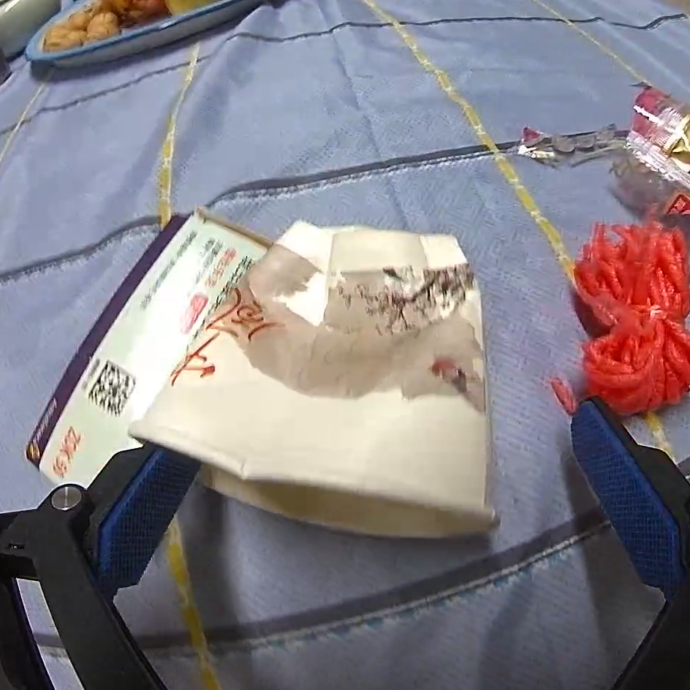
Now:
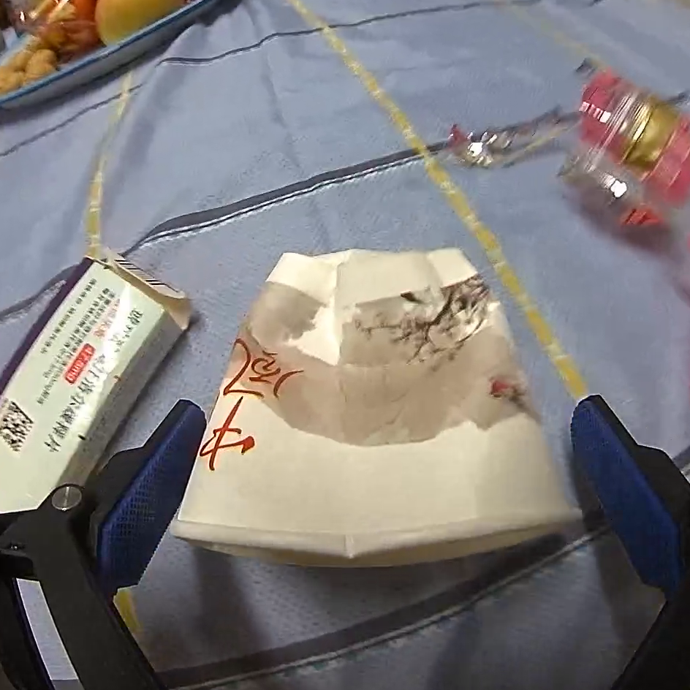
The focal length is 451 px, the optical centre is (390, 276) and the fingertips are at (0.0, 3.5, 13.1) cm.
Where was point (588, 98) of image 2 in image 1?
[639, 102]
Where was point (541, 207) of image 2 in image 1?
[598, 207]
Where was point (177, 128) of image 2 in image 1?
[252, 99]
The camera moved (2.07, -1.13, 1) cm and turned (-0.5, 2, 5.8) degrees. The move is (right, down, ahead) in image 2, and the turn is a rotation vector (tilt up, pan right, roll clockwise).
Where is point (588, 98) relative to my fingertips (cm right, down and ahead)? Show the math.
Same point in image 1: (639, 102)
Lens distortion: too large to triangulate
Estimated depth ≈ 15.2 cm
Right of the camera ≈ 7.7 cm
Down from the camera ≈ -6.9 cm
Offset = (right, down, depth) - fingertips = (7.7, -6.9, 15.2) - (0.0, 3.5, 13.1) = (7.7, -10.4, 2.1) cm
If I closed now, would that point be between the fingertips? no
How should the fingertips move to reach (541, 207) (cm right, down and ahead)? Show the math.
Same point in image 1: (598, 207)
Lens distortion: too large to triangulate
Estimated depth ≈ 17.6 cm
Right of the camera ≈ 6.2 cm
Down from the camera ≈ -2.8 cm
Offset = (right, down, depth) - fingertips = (6.2, -2.8, 17.6) - (0.0, 3.5, 13.1) = (6.2, -6.3, 4.5) cm
If I closed now, would that point be between the fingertips? no
